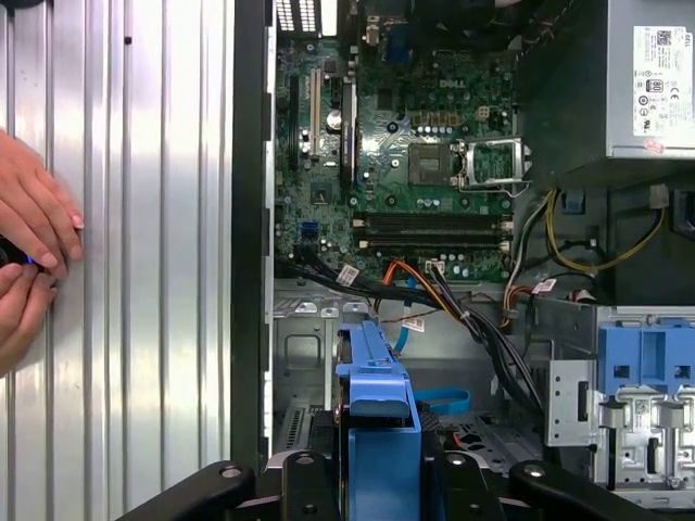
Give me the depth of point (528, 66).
around 42.3 centimetres
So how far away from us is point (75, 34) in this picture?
around 44.7 centimetres
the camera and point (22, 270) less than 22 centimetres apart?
nope
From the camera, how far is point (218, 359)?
around 45.3 centimetres
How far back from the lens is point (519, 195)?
around 45.5 centimetres
